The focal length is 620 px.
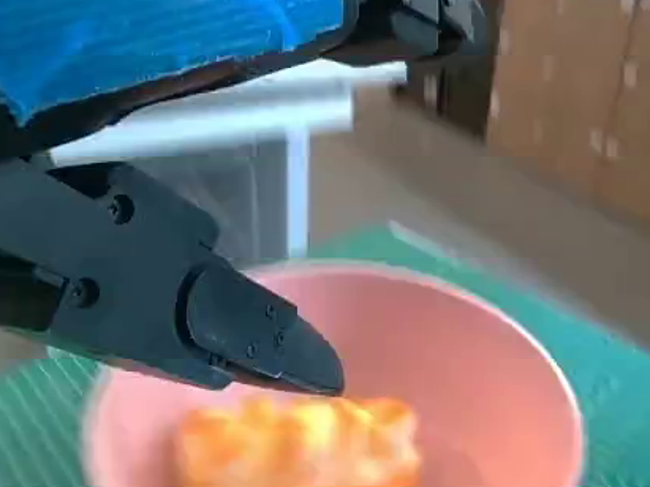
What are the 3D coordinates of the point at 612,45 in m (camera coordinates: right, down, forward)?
(1.011, -0.696, 2.084)

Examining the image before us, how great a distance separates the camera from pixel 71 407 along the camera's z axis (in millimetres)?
394

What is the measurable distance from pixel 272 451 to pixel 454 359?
0.361 feet

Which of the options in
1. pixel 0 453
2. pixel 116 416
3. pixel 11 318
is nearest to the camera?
pixel 11 318

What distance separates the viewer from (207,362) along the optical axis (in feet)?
0.326

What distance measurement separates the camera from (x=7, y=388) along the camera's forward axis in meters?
0.407

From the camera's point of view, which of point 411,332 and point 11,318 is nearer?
point 11,318

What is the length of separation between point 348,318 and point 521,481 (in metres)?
0.117

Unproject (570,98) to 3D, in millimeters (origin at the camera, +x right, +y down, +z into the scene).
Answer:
(936, -552, 2290)

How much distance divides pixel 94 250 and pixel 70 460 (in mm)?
318

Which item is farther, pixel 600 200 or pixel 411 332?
pixel 600 200

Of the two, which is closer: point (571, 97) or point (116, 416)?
point (116, 416)

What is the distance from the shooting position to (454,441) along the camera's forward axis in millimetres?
306

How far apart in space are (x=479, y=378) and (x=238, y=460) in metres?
0.126

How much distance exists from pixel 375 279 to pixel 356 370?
0.050 metres

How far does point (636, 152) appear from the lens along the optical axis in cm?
208.0

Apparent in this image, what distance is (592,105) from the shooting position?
7.249ft

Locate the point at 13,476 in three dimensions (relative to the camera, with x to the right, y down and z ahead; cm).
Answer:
(-16.6, 12.4, 34.4)

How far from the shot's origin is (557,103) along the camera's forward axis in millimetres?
2348

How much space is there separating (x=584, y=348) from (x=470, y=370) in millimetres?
198

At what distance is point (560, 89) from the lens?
2319mm

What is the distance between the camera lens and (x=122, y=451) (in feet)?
0.780

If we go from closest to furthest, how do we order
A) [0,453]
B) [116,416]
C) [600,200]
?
[116,416]
[0,453]
[600,200]
